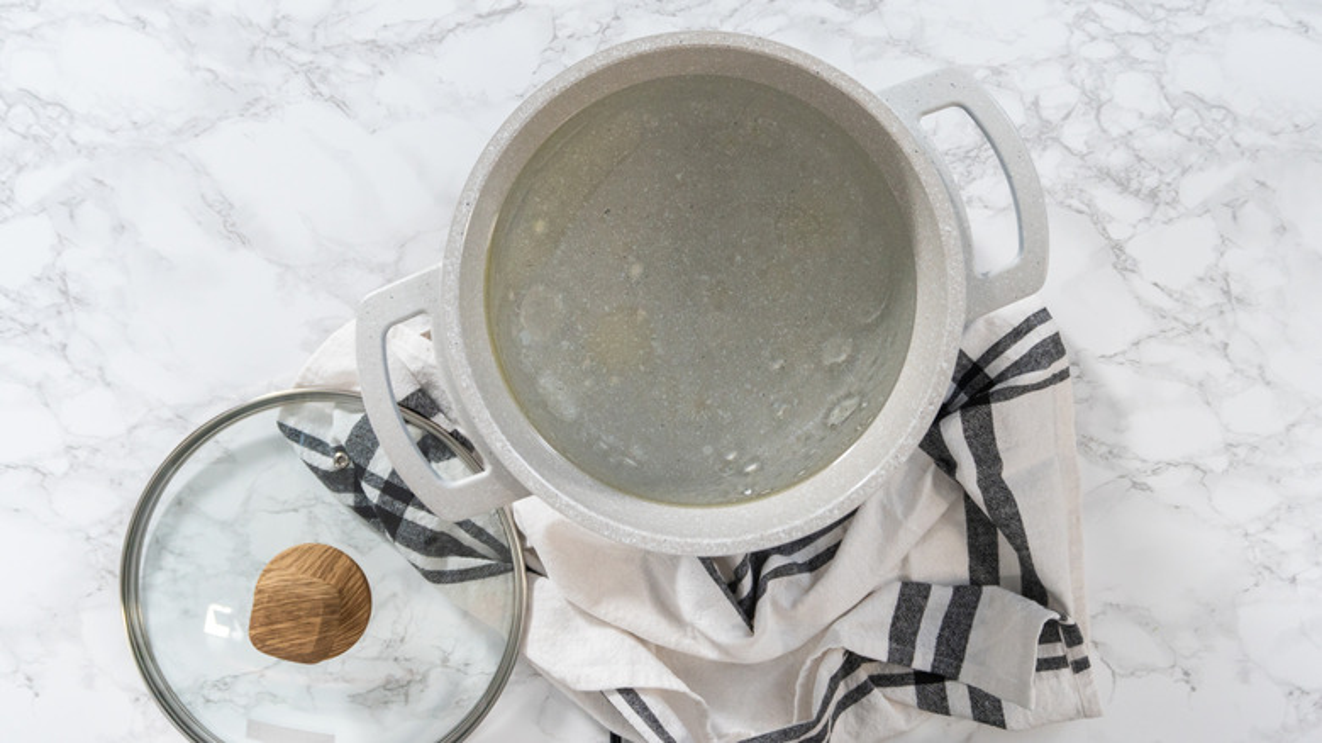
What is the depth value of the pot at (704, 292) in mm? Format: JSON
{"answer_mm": 832}

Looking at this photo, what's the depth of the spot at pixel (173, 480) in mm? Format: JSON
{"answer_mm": 923}

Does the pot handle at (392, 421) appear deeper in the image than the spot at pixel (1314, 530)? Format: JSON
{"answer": false}

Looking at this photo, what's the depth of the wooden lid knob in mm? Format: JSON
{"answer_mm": 874}

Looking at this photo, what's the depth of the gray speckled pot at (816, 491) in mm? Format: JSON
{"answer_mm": 823}

